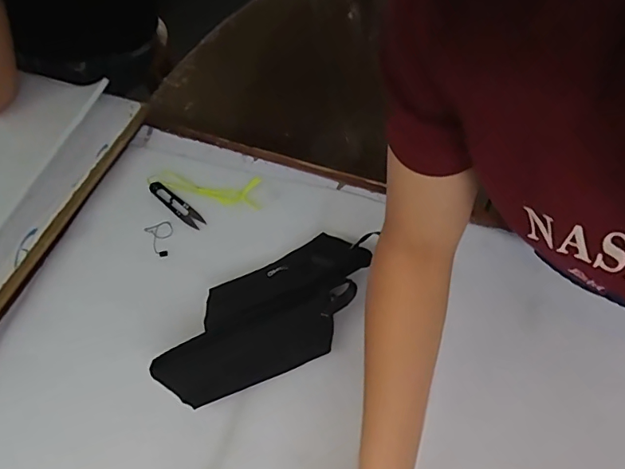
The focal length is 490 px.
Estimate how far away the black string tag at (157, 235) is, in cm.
65.0
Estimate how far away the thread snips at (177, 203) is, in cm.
67.1
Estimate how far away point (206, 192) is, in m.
0.68
